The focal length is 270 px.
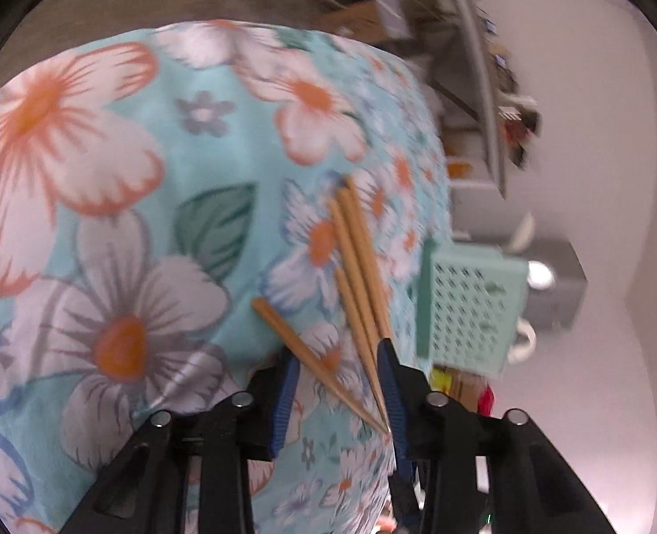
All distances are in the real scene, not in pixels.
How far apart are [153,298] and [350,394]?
0.137 m

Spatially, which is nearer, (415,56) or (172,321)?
(172,321)

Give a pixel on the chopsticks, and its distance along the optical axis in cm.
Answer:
[357,268], 14.7 cm

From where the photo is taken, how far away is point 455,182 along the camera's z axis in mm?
1048

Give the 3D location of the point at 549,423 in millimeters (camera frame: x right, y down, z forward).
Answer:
(1715, 1179, 1310)

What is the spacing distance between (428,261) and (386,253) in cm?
15.5

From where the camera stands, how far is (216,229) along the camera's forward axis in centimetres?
7.3

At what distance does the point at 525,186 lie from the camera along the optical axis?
6.099ft

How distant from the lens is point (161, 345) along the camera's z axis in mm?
58

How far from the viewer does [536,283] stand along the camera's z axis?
9.79 inches

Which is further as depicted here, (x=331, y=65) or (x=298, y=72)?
(x=331, y=65)

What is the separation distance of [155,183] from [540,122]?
252.2 cm

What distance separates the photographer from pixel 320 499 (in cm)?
13.1

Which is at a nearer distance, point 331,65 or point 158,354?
point 158,354

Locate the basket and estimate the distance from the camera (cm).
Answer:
(468, 308), 31.4 cm

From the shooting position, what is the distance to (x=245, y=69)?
0.077m

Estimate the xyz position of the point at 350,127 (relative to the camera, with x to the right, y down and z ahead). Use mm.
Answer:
(11, -69, 123)

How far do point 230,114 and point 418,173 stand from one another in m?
0.233

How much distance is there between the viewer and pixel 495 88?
0.746m
